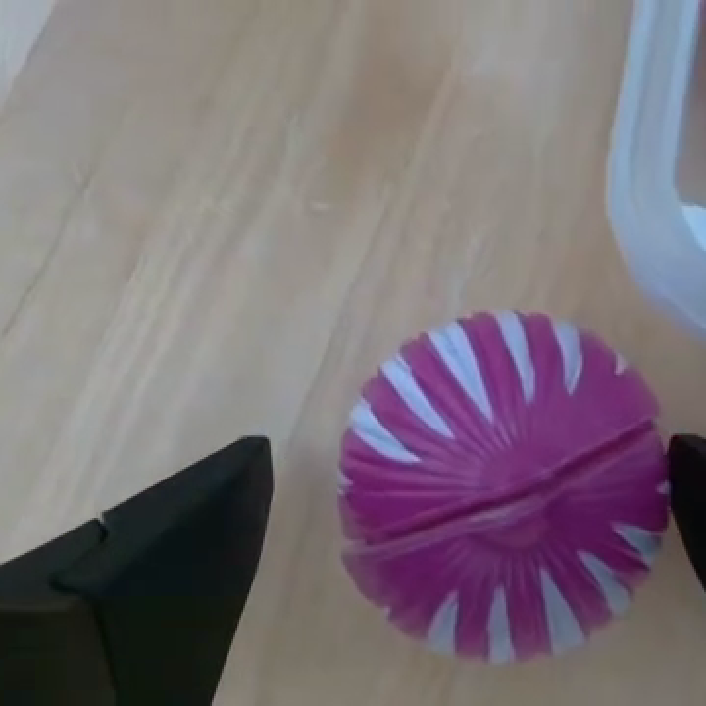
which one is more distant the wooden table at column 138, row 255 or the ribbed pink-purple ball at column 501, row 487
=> the wooden table
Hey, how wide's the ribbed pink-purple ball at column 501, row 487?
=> about 5.0 centimeters
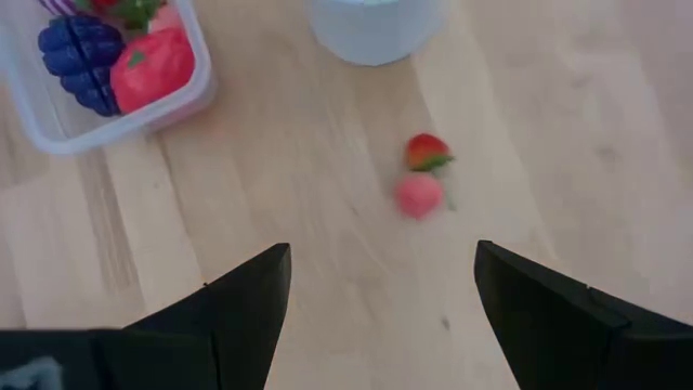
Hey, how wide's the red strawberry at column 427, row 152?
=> about 2.8 centimeters
